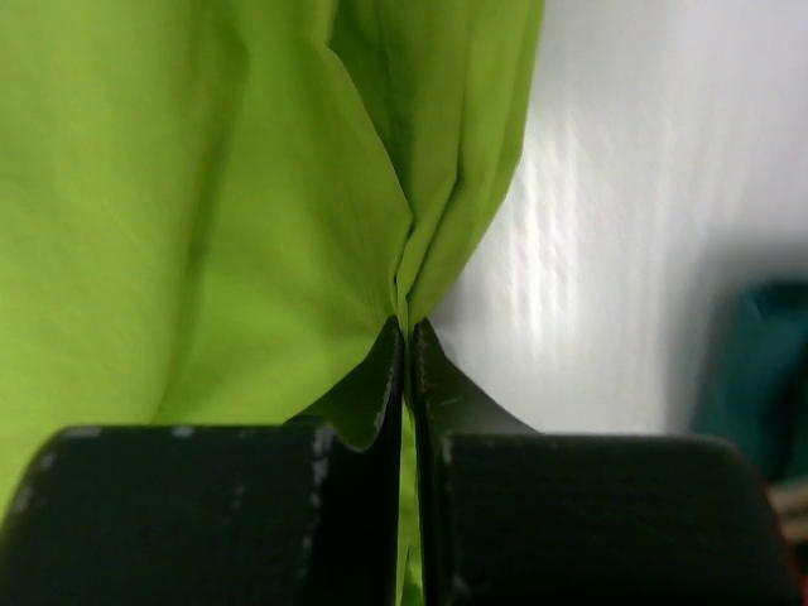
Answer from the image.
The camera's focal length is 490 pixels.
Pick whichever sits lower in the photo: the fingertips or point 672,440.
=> point 672,440
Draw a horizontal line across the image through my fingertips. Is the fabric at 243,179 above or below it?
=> above
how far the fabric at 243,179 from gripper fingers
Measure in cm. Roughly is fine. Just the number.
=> 7
